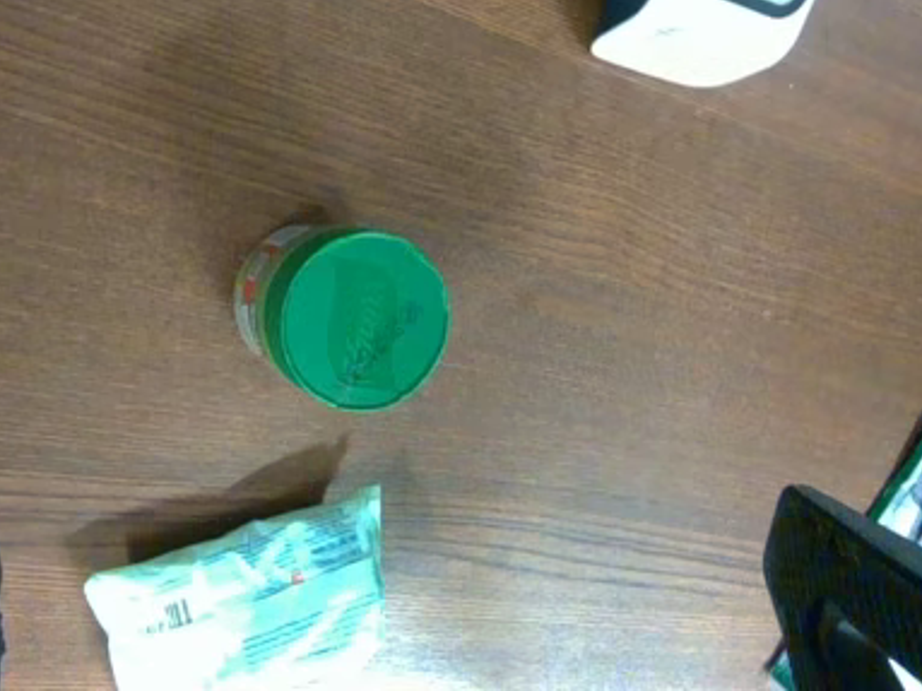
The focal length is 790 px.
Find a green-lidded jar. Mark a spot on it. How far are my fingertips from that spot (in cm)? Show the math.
Where the fingertips would meet: pixel (380, 536), depth: about 9.5 cm
Green-lidded jar: pixel (340, 285), depth: about 27.6 cm
Forward = object depth - fingertip depth = 27.6 - 9.5 = 18.1 cm
Right of the fingertips: about -1.6 cm
Down from the fingertips: about -2.5 cm
Straight-line distance = sqrt(forward^2 + right^2 + down^2) = sqrt(18.1^2 + (-1.6)^2 + (-2.5)^2) = 18.3 cm
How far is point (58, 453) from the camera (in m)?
0.321
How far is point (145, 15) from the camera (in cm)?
32.2
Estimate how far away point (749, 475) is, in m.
0.474
